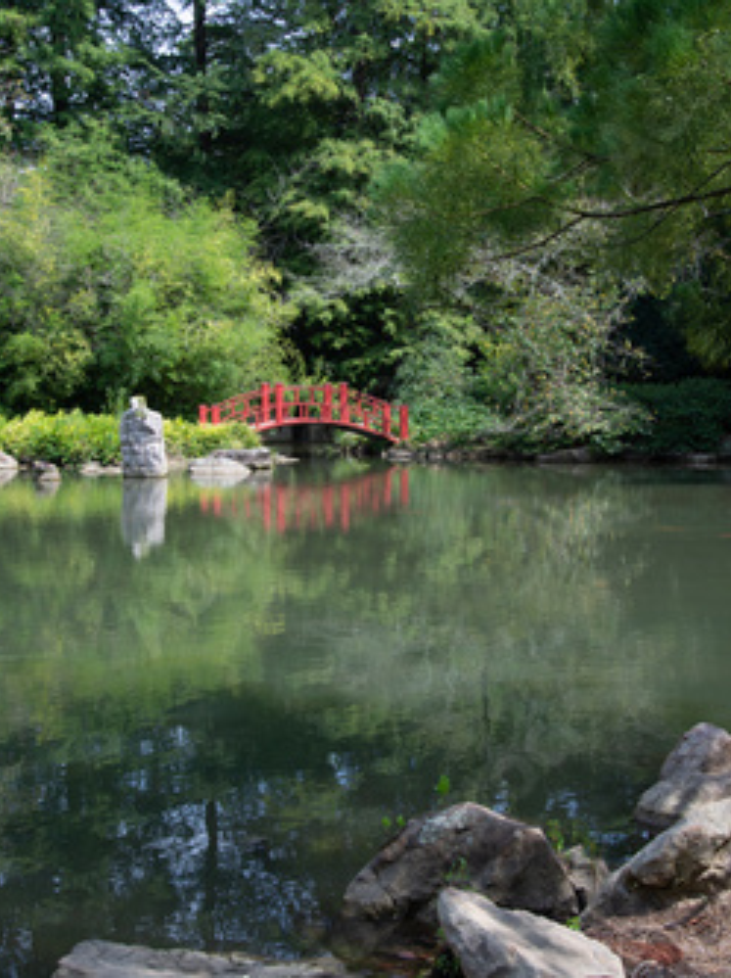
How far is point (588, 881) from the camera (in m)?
3.077
